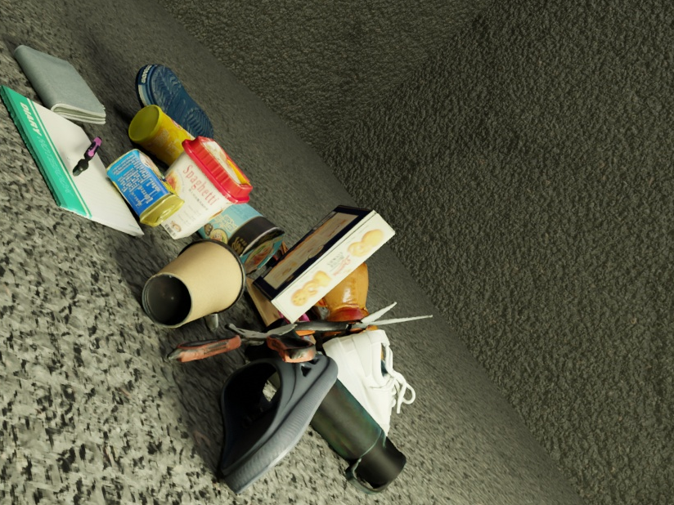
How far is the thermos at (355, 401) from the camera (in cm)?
95.0
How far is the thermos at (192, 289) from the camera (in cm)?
86.0
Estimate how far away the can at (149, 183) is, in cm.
99.2
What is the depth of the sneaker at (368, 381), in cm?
106.1
